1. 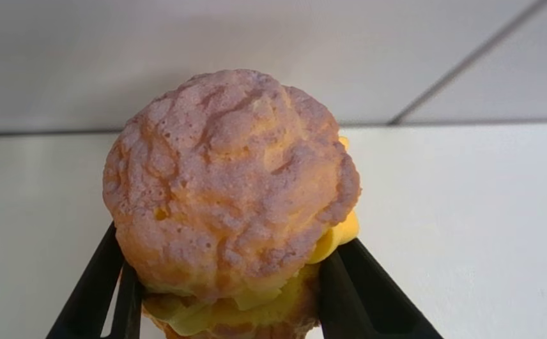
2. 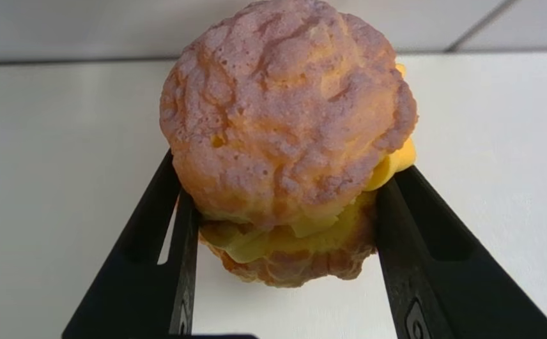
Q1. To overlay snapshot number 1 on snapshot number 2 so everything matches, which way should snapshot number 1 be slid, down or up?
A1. up

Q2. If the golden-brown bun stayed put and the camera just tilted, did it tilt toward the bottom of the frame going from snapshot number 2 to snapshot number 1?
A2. no

